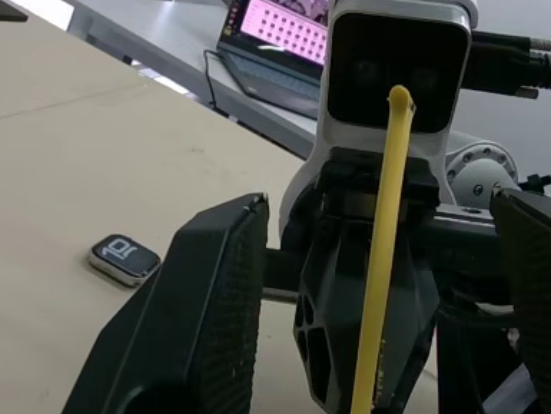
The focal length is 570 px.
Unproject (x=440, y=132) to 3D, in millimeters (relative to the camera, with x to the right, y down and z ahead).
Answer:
(53, -24, 177)

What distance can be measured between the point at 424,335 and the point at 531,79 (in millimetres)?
92

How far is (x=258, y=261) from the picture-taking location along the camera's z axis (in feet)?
0.309

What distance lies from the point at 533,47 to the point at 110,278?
11.06 inches

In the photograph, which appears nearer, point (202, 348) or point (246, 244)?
point (202, 348)

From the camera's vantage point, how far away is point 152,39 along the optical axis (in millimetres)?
1118

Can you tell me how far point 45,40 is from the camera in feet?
2.215

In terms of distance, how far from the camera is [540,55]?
167mm

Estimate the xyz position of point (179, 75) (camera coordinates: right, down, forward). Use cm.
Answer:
(-18.1, -25.2, 108.7)

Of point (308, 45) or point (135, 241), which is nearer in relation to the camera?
point (135, 241)

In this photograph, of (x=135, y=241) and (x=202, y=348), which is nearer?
(x=202, y=348)

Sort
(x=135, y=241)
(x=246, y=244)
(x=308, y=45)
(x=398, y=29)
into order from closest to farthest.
(x=246, y=244)
(x=398, y=29)
(x=135, y=241)
(x=308, y=45)

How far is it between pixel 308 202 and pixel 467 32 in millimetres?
74

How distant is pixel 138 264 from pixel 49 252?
5.1 centimetres

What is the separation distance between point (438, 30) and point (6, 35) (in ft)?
1.986

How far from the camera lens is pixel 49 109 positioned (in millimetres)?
525

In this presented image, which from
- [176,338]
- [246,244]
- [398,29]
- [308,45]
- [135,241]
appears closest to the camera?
[176,338]

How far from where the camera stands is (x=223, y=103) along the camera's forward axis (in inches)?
41.38

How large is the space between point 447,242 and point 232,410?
11.8 cm

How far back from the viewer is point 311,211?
18.6 cm

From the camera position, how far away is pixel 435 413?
0.393 metres

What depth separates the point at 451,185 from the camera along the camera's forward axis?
0.892 ft

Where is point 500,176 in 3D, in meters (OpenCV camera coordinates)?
(0.118, -0.016, 0.286)
